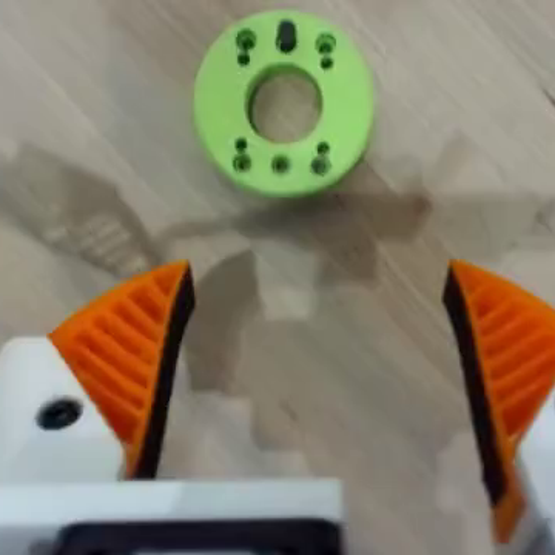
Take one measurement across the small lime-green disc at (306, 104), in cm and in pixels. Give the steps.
Physical size ≈ 8.6 cm
Opposite edges: (195, 104), (372, 104)
Apparent size = 372 - 195 = 177 px
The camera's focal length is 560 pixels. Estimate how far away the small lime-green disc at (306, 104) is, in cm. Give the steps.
Distance = focal length · physical size / apparent size = 560 · 8.6 / 177 = 27.2 cm
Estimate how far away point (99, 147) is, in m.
0.294
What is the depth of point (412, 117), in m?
0.291
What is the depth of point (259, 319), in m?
0.301
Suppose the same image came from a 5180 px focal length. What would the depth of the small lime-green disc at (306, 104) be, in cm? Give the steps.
Distance = focal length · physical size / apparent size = 5180 · 8.6 / 177 = 251.7 cm
